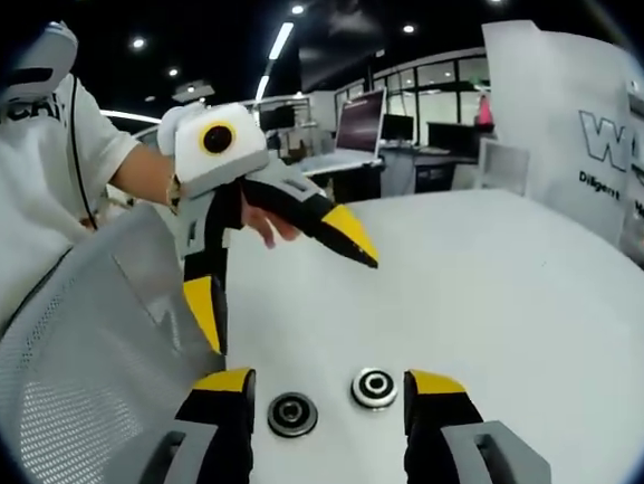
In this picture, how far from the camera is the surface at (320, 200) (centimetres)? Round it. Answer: 17cm.
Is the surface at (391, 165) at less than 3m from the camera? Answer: Yes.
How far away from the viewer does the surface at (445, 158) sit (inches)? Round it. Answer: 76in.
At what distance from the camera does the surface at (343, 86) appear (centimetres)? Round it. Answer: 449cm.
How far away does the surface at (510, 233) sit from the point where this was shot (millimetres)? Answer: 462mm.
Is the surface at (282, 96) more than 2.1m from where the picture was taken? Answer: Yes.
